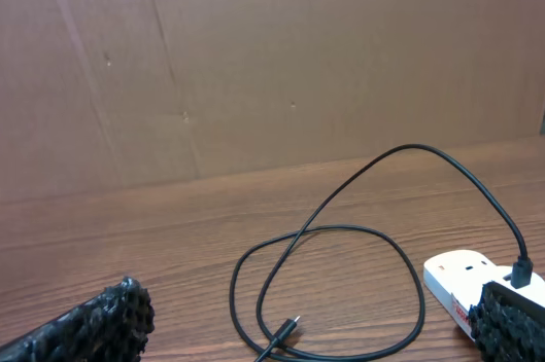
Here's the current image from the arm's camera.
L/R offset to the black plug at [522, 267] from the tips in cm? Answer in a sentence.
To line the gripper up with the black plug at [522, 267], it needs to move 14.5 cm to the right.
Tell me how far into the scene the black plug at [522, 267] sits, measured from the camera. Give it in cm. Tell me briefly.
The depth of the black plug at [522, 267] is 23.6 cm.
